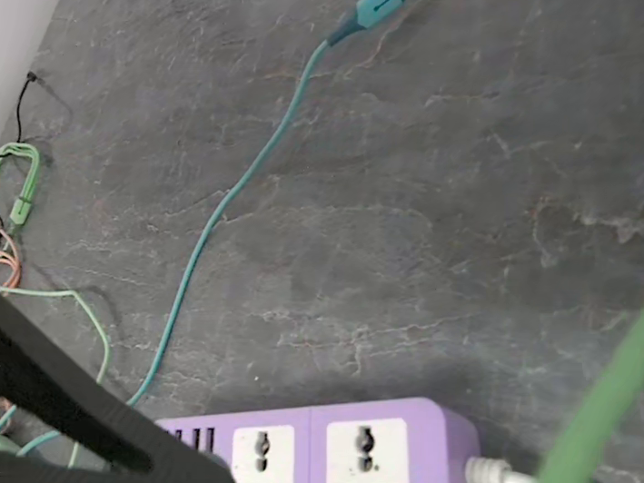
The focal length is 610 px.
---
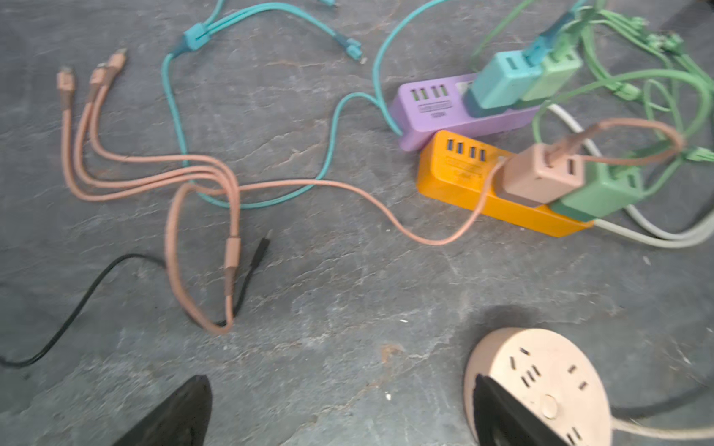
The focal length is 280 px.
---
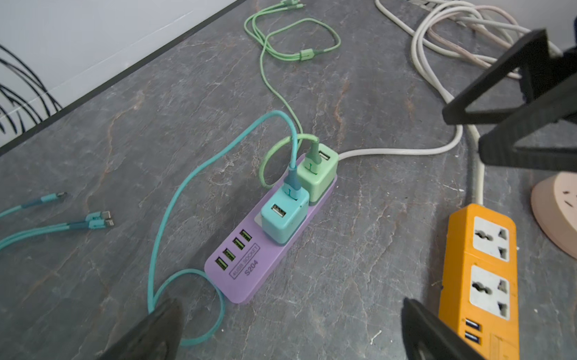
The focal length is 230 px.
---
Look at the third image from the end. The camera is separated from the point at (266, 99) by 0.411 m.
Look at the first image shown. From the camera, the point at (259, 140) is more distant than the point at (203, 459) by 0.294 m.
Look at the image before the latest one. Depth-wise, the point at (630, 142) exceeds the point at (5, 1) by 0.126 m.
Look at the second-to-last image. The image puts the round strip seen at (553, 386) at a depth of 0.214 m.
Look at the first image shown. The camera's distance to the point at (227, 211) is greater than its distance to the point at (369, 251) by 0.066 m.
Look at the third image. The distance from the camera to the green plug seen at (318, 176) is 0.205 m.
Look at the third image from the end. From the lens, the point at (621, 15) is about 0.309 m away.
